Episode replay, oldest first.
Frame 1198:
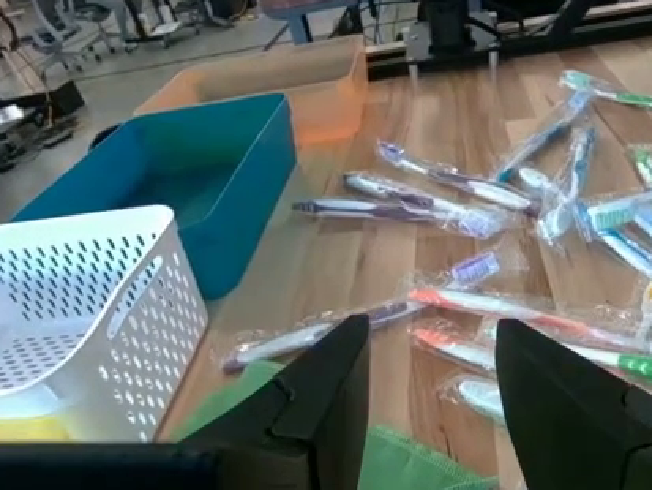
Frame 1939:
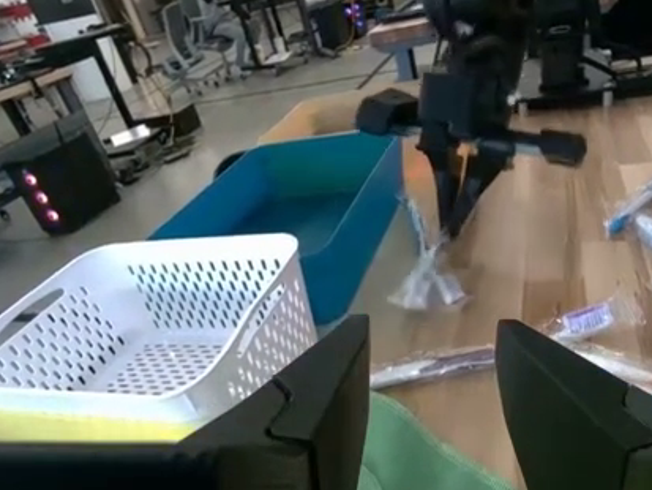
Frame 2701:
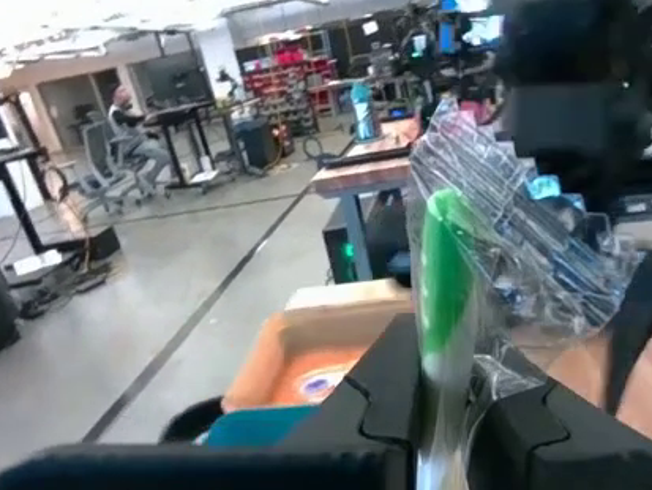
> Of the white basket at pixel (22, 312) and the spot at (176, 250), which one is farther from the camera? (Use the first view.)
the white basket at pixel (22, 312)
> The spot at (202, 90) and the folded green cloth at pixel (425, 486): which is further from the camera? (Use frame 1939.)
the spot at (202, 90)
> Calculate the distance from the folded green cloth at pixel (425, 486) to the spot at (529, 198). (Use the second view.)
12.6 in
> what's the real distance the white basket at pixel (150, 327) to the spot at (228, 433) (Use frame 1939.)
16.1 in
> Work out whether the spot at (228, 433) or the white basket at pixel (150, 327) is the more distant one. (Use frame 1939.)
the white basket at pixel (150, 327)
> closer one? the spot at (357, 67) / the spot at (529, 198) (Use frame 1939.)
the spot at (529, 198)
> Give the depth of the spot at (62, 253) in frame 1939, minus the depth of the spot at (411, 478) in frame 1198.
111.0 in
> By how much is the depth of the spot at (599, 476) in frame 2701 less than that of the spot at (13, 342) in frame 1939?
12.6 in
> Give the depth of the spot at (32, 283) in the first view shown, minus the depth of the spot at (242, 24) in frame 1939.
-208.1 in
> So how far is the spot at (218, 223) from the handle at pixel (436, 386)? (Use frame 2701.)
192.8 in
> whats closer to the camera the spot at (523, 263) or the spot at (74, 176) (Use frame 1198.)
the spot at (523, 263)
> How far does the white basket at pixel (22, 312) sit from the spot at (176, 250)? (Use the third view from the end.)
6.5 in
